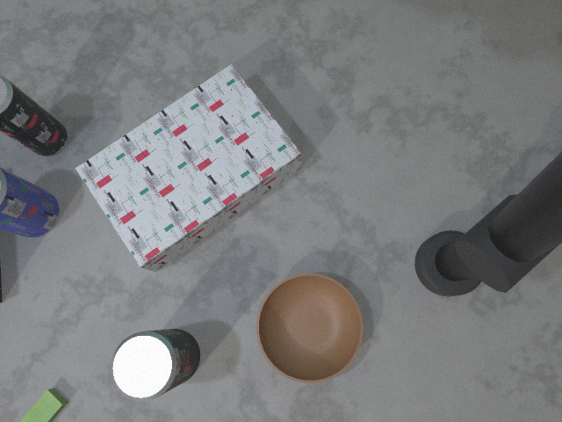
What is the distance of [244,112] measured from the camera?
57.9 centimetres

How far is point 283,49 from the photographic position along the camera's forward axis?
665mm

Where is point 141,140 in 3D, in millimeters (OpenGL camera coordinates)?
(-172, 87, -576)

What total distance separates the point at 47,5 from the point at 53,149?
23.7 cm

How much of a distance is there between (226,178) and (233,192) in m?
0.020

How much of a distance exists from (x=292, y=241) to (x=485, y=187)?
0.263m

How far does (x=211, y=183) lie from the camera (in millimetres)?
560

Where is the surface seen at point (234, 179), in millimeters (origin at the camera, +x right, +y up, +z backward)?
(-55, 37, -560)

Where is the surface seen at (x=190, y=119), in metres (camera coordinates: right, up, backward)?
(-0.112, 0.114, -0.580)

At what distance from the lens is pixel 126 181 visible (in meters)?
0.565

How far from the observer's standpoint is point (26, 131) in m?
0.565

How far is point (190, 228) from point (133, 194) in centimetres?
8.2

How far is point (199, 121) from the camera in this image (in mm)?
579

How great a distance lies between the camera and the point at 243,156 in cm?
56.6

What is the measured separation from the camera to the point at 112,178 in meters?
0.566

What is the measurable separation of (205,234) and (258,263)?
7.8 centimetres

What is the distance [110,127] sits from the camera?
64.8cm

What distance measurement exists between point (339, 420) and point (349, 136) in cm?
35.9
